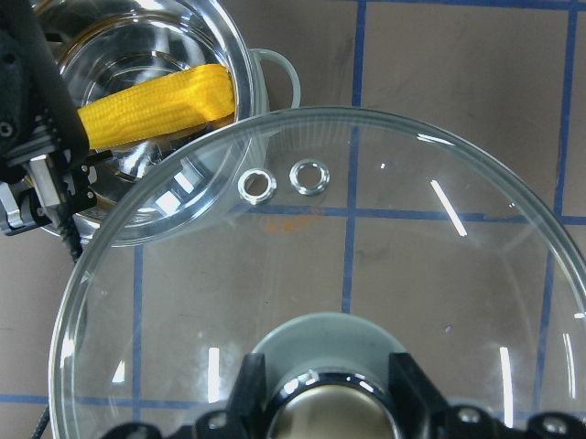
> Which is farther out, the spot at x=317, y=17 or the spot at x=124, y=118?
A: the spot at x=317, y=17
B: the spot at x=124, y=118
A
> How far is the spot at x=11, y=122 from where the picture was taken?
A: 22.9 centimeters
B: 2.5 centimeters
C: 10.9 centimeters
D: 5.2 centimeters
A
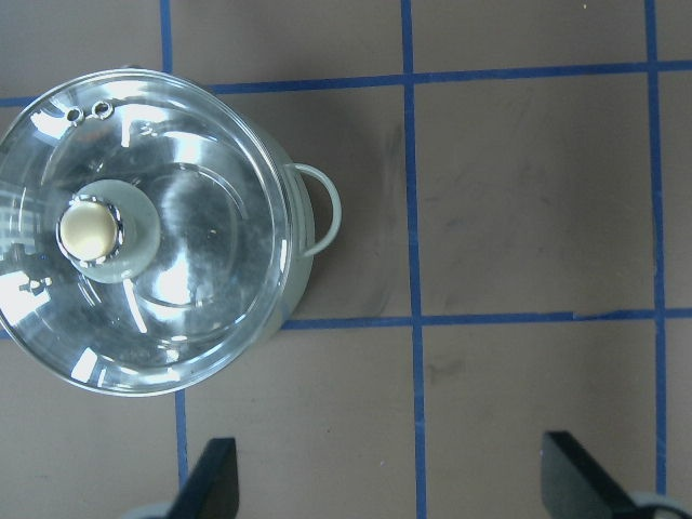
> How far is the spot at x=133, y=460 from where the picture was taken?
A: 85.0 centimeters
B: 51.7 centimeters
B
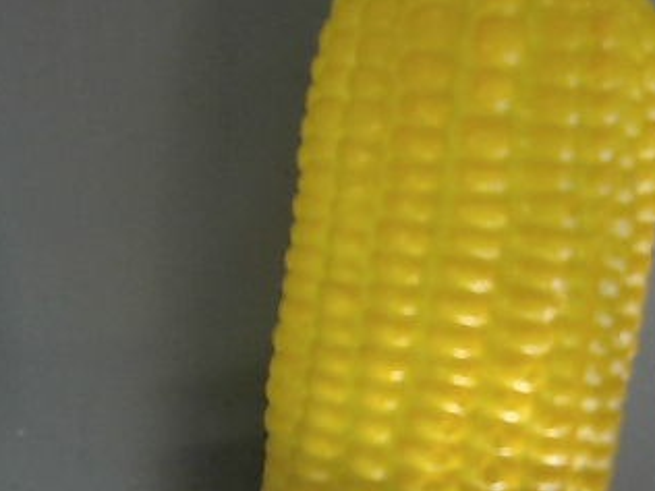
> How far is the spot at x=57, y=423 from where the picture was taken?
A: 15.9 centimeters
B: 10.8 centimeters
A
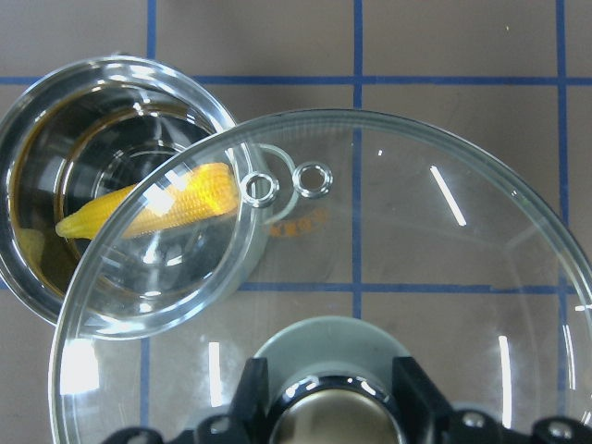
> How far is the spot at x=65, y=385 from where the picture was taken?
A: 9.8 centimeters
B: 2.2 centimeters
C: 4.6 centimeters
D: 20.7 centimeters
D
